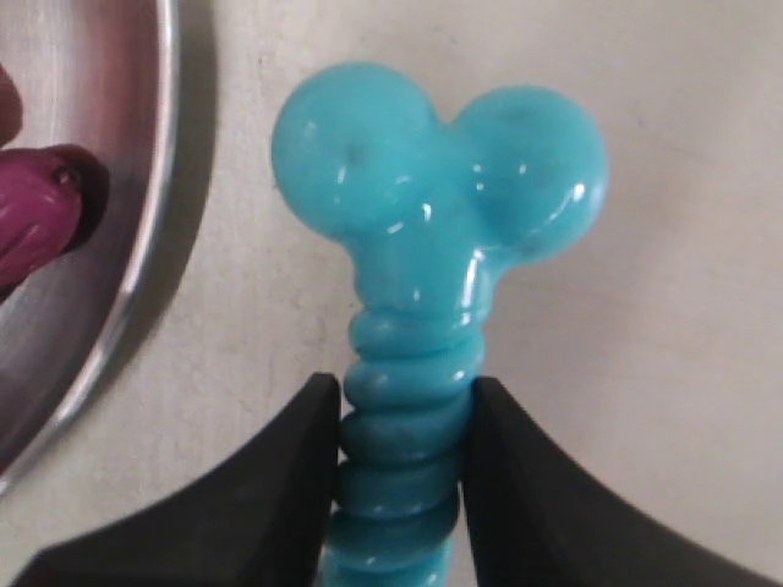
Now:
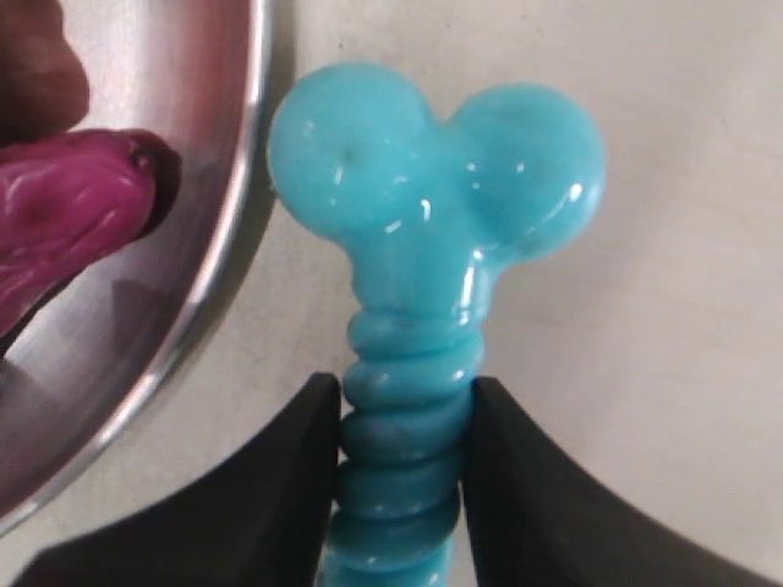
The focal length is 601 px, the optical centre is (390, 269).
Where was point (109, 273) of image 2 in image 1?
[44, 284]
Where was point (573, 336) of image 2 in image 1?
[504, 335]
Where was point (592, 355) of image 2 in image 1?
[525, 353]
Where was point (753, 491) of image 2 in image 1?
[693, 485]
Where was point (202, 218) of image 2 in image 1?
[127, 228]
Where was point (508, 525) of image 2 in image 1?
on the gripper
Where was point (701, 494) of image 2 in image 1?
[642, 489]
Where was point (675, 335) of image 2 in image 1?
[606, 332]
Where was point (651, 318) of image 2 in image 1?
[580, 316]
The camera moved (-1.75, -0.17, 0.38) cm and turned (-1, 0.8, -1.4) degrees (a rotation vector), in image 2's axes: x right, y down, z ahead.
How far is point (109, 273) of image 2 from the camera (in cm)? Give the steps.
Match in image 1: (44, 284)
Lens distortion: small
Corrected for the turn = (44, 284) rotated by (1, -0.8, 1.4) degrees = (33, 265)
Parallax in x = 33 - 109 = -76 px
Pixels from centre = 33 - 390 = -357 px
Depth = (focal length × move right - pixels from centre × move ahead) / parallax = (601 × (-1.75) - (-357) × 0.38) / (-76) = (-1051.75 - (-135.66)) / (-76) = -916.09 / (-76) = 12.1 cm
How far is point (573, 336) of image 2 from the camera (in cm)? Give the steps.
Match in image 1: (504, 335)
Lens distortion: small
Corrected for the turn = (504, 335) rotated by (1, -0.8, 1.4) degrees = (494, 327)
Parallax in x = 494 - 573 = -79 px
Pixels from centre = 494 - 390 = 104 px
Depth = (focal length × move right - pixels from centre × move ahead) / parallax = (601 × (-1.75) - 104 × 0.38) / (-79) = (-1051.75 - 39.52) / (-79) = -1091.27 / (-79) = 13.8 cm
